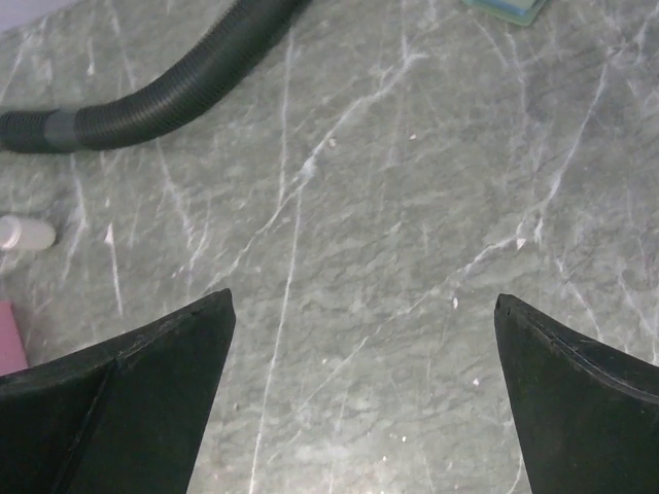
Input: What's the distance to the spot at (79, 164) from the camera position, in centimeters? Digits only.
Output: 52.3
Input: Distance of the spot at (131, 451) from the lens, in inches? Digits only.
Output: 3.7
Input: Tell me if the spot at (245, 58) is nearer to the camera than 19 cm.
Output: no
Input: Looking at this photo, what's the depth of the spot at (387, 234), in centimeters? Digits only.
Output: 40.0
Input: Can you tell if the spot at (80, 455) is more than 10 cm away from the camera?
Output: no
